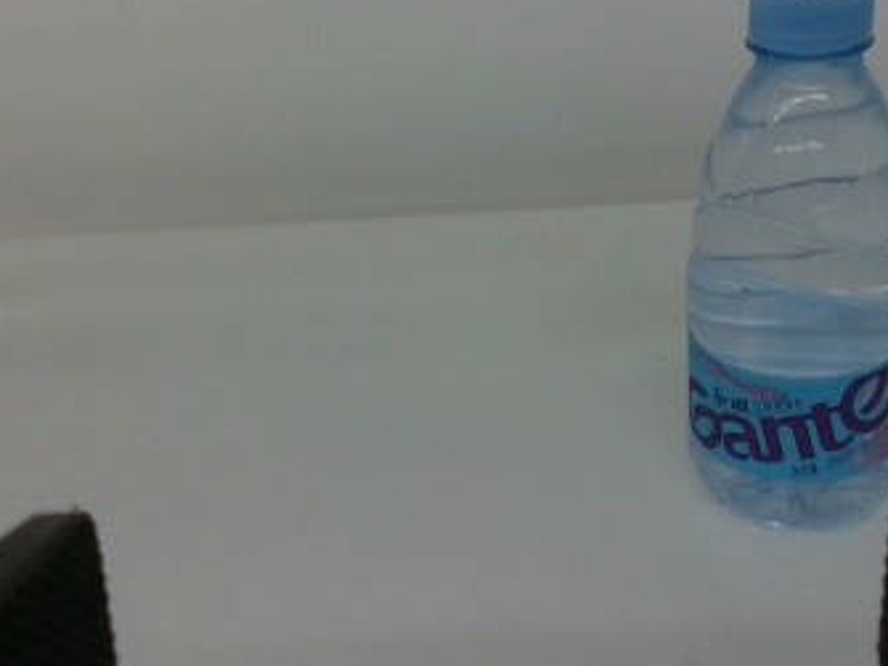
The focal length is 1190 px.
**Question:** Across and up/down, how far is the blue cap from where the TCP is pointing, in cm? Answer in JSON. Positive means right and down.
**Answer:** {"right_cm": 8.4, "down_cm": -3.6}

**Question:** Is the gap between the fingertips and the bottle at x=801, y=274 smaller than 11 centimeters? Answer in JSON.
**Answer:** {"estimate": false}

**Question:** How far is the blue cap from me, looking through this camera, in cm? Answer in JSON.
**Answer:** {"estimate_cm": 30.6}

